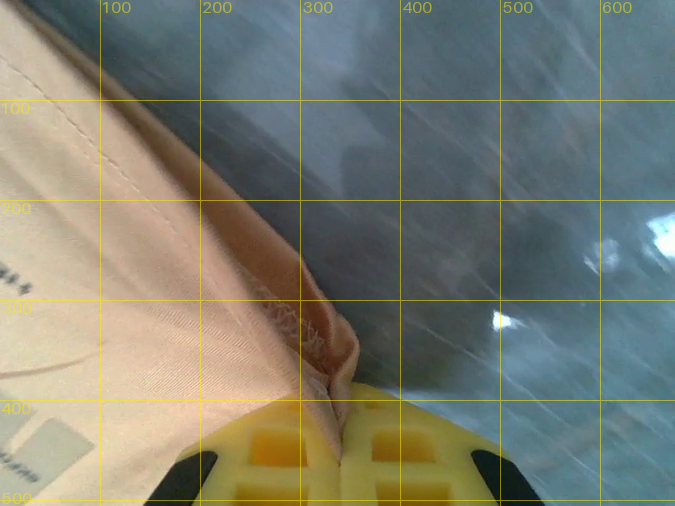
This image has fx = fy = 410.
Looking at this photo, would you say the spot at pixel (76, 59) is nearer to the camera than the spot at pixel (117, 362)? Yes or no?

Yes

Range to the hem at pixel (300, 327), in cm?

9 centimeters

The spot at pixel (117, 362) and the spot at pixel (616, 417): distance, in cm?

12 centimeters

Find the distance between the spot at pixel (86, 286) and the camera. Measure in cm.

10 centimeters

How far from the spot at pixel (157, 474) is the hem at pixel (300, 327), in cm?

8 centimeters

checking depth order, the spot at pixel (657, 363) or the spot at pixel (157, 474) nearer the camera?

The spot at pixel (657, 363)

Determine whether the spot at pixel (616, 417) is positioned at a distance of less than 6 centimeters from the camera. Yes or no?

No

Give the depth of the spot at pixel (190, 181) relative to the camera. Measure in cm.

8 centimeters

